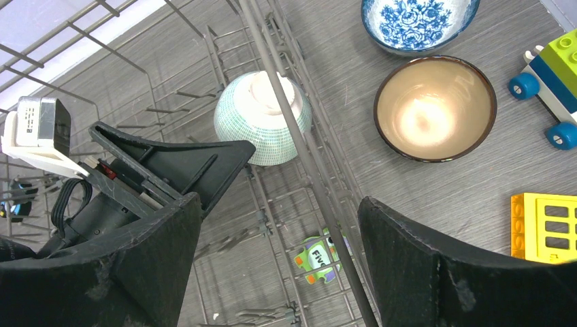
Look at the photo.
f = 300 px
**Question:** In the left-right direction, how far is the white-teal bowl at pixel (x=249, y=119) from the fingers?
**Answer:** 31 millimetres to the left

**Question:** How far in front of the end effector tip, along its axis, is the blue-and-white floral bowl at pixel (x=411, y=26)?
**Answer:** around 281 millimetres

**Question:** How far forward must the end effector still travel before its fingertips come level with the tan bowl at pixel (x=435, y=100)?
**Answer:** around 186 millimetres

